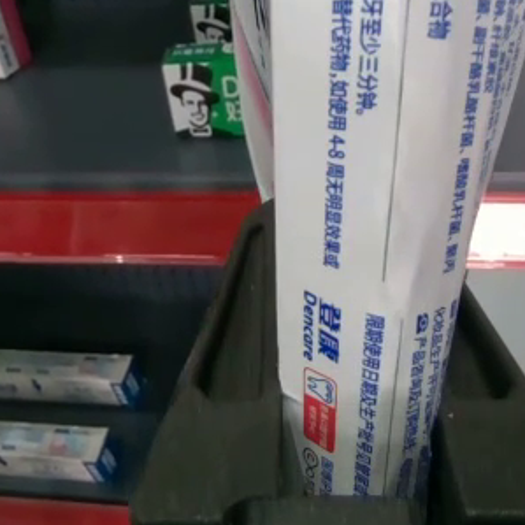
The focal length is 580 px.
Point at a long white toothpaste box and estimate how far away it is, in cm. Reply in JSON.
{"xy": [44, 452], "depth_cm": 60.9}
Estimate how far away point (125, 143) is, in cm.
35.7
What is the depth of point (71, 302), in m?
0.802
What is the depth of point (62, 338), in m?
0.767
